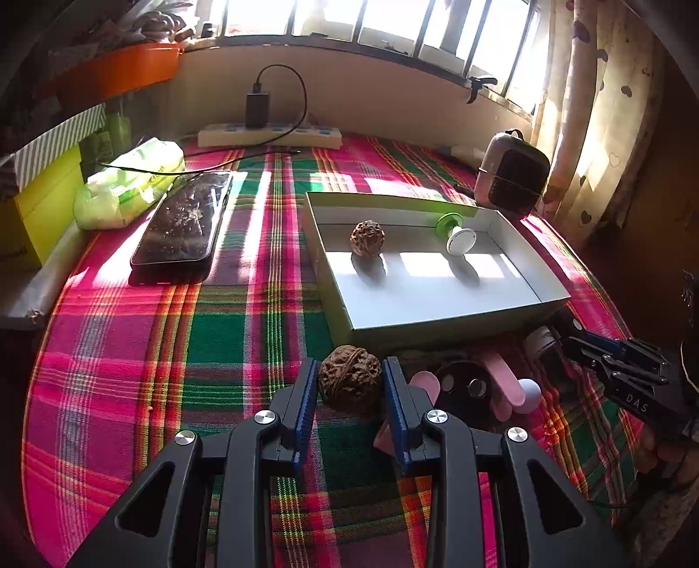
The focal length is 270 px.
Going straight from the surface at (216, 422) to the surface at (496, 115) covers 821 millimetres.
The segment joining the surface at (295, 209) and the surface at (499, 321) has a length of 215 millimetres.
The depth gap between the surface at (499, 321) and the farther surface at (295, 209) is 83 millimetres.
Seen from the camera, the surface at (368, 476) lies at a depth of 118 millimetres.
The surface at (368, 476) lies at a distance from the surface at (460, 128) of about 723 millimetres.
